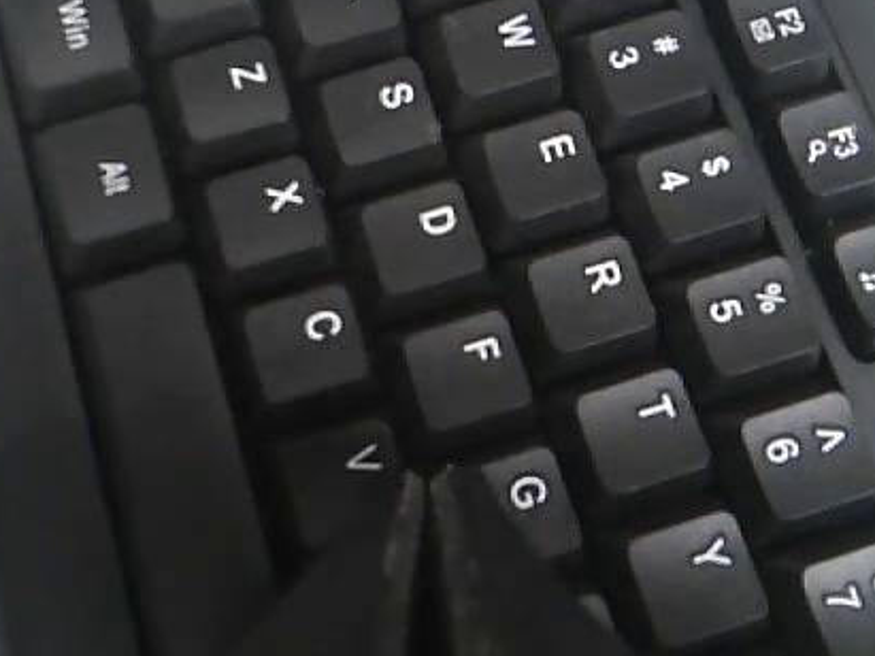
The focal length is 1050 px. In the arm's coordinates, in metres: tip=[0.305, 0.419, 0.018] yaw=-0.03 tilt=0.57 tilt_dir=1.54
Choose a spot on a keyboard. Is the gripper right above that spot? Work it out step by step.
Keyboard: pixel (350, 167)
Where the gripper would land: (422, 596)
Offset right in the picture ≈ -0.011 m
Offset up in the picture ≈ 0.057 m
Picture right, in the arm's axes = (cos(yaw), sin(yaw)) = (cos(-0.03), sin(-0.03)) = (1.000, -0.030)
Picture up, in the arm's axes = (-sin(yaw), cos(yaw)) = (0.030, 1.000)
Move = offset right · picture right + offset up · picture up = -0.011 · (1.000, -0.030) + 0.057 · (0.030, 1.000) = (-0.009, 0.057) m
Goal = tip + move = (0.305, 0.419) + (-0.009, 0.057) = (0.296, 0.476) m
Length of the move = √((-0.009)² + 0.057²) = 0.058 m
Lined up (within 0.02 m)? 0.058 ≥ 0.02, so no
